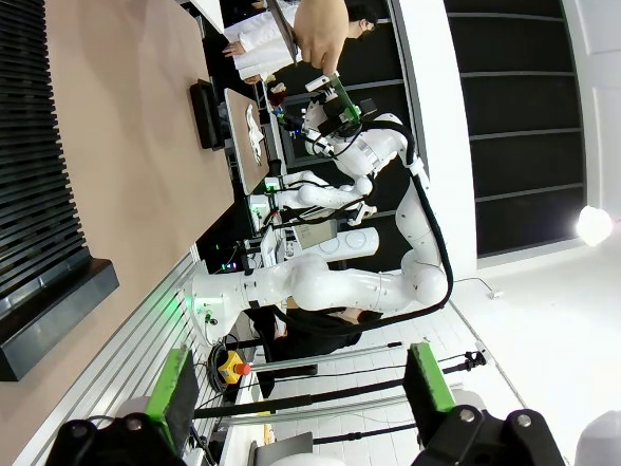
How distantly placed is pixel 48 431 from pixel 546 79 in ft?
19.814

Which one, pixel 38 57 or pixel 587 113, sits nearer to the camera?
pixel 38 57

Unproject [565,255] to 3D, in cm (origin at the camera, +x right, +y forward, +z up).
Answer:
(388.6, 492.8, -30.3)

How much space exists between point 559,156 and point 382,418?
4.532 m

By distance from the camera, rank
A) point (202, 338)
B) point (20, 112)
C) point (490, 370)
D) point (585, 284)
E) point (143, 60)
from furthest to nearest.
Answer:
1. point (585, 284)
2. point (490, 370)
3. point (202, 338)
4. point (143, 60)
5. point (20, 112)

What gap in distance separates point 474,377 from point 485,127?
3302 millimetres

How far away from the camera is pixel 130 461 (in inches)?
3.39

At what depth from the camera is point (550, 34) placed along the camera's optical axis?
419.3cm

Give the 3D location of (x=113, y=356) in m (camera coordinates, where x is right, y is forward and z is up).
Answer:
(-0.360, 0.611, -0.224)

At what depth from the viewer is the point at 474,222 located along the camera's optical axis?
4.932 metres

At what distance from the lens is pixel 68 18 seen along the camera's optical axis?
35.5cm

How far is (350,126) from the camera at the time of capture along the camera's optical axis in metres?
0.818

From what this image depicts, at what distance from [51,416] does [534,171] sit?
5.904m

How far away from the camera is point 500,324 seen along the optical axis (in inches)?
151.42

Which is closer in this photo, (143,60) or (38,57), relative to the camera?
(38,57)

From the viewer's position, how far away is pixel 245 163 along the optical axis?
2.140 meters

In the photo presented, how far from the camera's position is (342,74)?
15.250 feet
